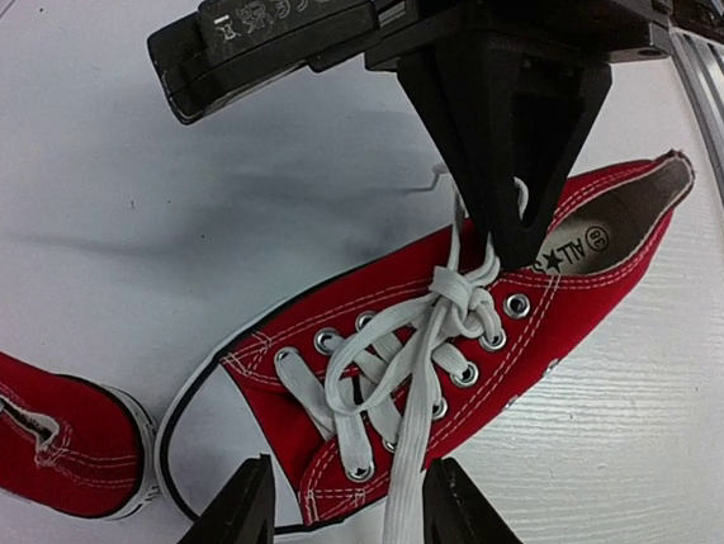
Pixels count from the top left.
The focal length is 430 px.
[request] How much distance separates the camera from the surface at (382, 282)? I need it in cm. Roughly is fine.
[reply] It's roughly 16 centimetres from the lens.
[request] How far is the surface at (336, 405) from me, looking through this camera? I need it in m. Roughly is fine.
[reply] Approximately 0.14 metres.
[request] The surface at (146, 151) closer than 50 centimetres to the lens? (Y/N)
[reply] Y
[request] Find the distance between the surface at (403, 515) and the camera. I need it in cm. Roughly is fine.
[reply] The camera is 14 centimetres from the surface at (403, 515).
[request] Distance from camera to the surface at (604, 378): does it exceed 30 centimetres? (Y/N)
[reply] N
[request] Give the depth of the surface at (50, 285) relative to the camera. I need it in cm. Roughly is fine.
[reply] The depth is 20 centimetres.
